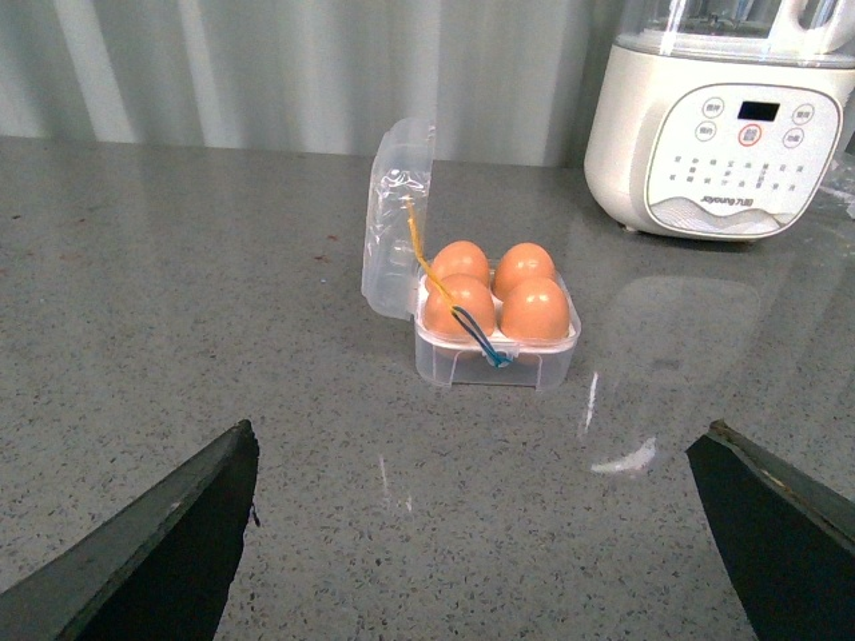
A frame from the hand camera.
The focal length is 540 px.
> how far ahead of the gripper tips is the uppermost egg at x=527, y=259 along its axis
Options: 120 mm | 249 mm
249 mm
> Robot, is the box at x=393, y=279 under 90 mm from your finger tips?
Options: No | Yes
No
> Which side of the fingers is the uppermost egg at x=527, y=259 on, and how far over?
Options: left 57 mm | right 57 mm
right 57 mm
